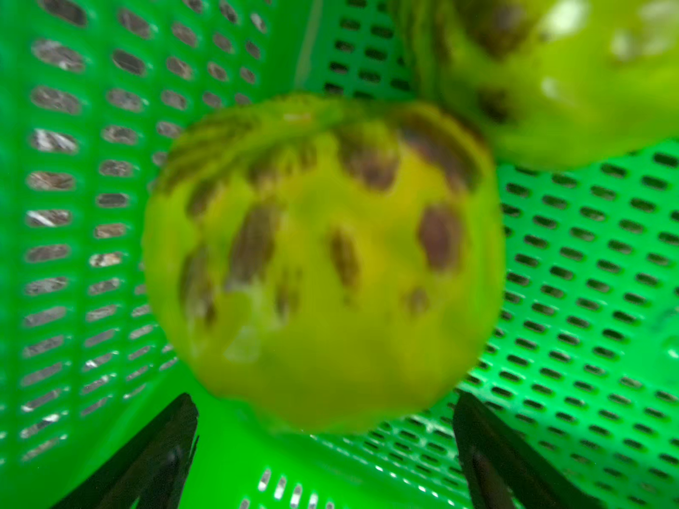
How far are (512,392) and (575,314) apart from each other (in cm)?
3.5

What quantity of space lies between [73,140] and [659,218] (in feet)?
0.516

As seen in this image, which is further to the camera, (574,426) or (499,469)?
(574,426)

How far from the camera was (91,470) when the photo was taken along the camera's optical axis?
81mm

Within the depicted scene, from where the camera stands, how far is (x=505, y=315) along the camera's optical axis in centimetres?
11.1

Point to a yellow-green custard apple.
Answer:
(319, 264)

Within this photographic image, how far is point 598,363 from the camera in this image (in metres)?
0.106

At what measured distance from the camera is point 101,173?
2.30 inches

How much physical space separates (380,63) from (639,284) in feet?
0.356

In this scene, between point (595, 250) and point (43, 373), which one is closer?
point (43, 373)

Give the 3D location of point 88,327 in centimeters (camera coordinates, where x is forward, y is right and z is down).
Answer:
(6.8, -6.3, 1.7)

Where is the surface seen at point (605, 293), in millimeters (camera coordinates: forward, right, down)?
(102, 89, 12)

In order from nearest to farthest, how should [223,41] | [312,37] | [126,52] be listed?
[126,52] < [223,41] < [312,37]

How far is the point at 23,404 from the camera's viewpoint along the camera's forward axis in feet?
0.197

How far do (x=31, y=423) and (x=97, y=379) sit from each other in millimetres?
15

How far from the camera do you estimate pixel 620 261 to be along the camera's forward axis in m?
0.099

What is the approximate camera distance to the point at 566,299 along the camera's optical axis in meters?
0.104

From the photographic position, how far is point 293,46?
3.75 inches
